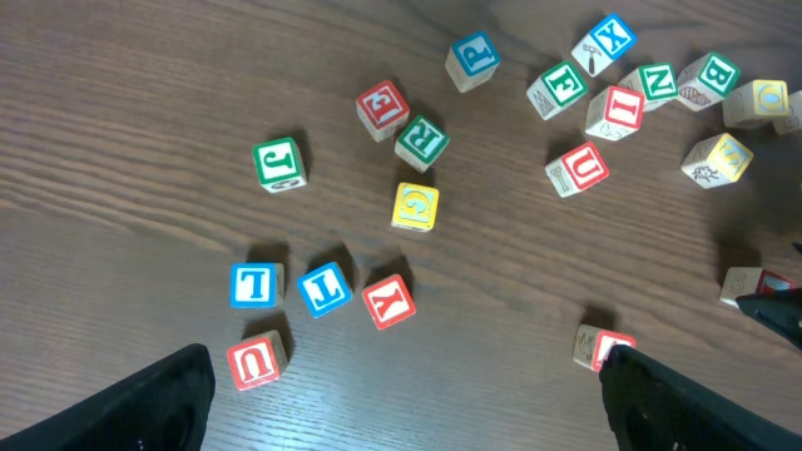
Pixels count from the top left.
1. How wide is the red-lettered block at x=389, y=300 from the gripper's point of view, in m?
0.029 meters
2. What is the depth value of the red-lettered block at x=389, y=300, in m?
0.286 meters
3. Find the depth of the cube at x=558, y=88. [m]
0.311 meters
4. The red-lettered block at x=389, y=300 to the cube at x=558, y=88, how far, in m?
0.205 meters
